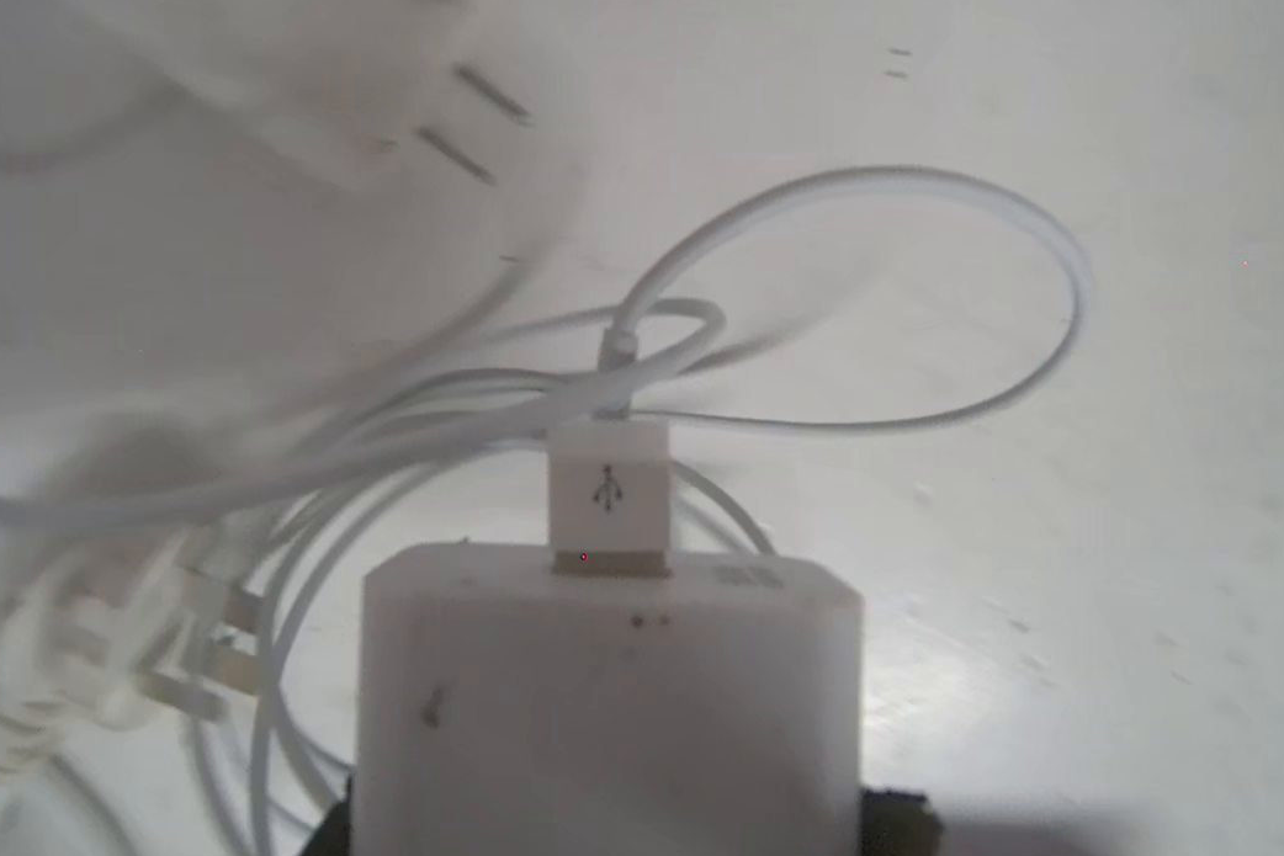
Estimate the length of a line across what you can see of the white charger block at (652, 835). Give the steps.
True size ≈ 4.8 cm
Edge pixels: (351, 830), (856, 839)
Size in pixels = √((856 − 351)² + (839 − 830)²) = 505 px
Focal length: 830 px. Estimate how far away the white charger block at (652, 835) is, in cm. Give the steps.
Depth = focal length × true size / size in pixels = 830 × 4.8 / 505 = 7.9 cm
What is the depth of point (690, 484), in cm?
18.1
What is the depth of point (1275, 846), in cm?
21.4
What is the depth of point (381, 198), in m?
0.166
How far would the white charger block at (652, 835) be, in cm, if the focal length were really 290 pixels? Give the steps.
Depth = focal length × true size / size in pixels = 290 × 4.8 / 505 = 2.8 cm
